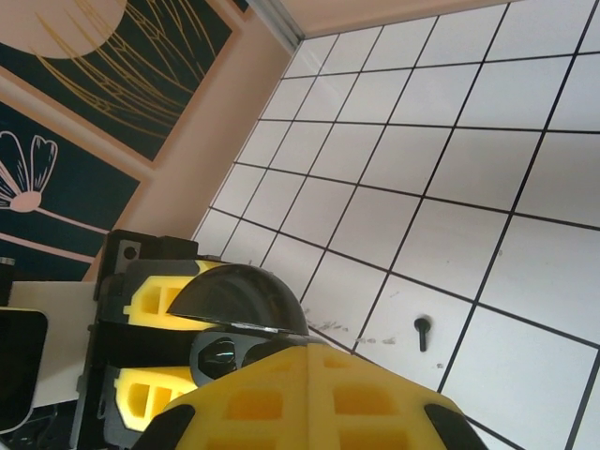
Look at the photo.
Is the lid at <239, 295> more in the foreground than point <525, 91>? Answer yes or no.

Yes.

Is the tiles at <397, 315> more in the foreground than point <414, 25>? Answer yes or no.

Yes.

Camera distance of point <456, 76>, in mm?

491 mm.

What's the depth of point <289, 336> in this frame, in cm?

10.0 cm.

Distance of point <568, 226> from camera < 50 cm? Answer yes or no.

Yes.

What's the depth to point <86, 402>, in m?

0.148 m.

